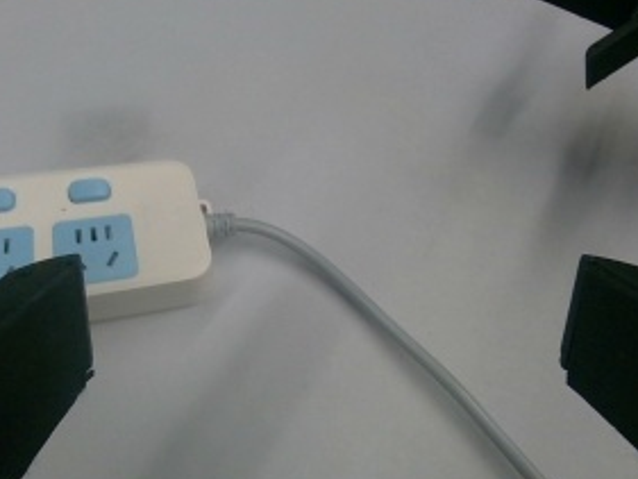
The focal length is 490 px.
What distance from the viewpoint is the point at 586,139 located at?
380 mm

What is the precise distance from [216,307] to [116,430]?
71 mm

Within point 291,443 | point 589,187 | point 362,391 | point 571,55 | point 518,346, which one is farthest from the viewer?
point 571,55

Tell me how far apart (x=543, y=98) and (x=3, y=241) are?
1.256 ft

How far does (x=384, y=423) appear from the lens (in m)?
0.230

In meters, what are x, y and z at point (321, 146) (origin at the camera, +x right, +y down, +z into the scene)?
(0.001, -0.060, 0.319)

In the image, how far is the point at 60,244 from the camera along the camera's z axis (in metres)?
0.208

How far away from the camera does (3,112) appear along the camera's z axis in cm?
27.7

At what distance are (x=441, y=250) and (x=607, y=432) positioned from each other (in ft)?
0.395

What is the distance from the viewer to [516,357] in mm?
266

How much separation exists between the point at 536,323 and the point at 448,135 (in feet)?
0.463

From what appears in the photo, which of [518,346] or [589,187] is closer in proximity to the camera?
[518,346]

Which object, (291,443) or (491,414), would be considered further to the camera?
(491,414)

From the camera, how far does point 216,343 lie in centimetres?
23.2

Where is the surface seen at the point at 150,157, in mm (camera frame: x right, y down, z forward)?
(-99, -48, 283)

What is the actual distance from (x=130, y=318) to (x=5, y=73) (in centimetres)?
19.0

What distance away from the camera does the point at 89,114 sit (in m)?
0.291

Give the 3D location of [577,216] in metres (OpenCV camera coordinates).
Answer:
(0.167, -0.015, 0.333)

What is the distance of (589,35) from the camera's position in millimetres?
462

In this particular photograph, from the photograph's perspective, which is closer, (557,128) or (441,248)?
(441,248)

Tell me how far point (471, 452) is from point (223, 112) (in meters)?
0.239

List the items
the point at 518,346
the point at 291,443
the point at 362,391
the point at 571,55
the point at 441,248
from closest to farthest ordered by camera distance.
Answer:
the point at 291,443 → the point at 362,391 → the point at 518,346 → the point at 441,248 → the point at 571,55

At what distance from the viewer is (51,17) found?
33.0 cm
